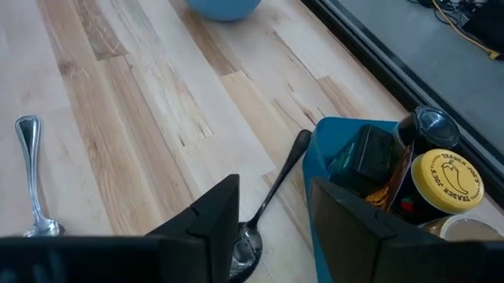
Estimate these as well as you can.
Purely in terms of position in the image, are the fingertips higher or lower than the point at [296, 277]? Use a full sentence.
The fingertips are higher in the image.

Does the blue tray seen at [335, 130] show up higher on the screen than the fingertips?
Yes.

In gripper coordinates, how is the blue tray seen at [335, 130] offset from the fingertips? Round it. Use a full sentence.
You'd move 0.08 meters to the right, 0.03 meters down and 0.16 meters forward.

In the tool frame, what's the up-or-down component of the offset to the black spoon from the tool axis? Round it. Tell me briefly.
Estimate: 0.11 meters down.

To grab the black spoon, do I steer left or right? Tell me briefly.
The answer is left.

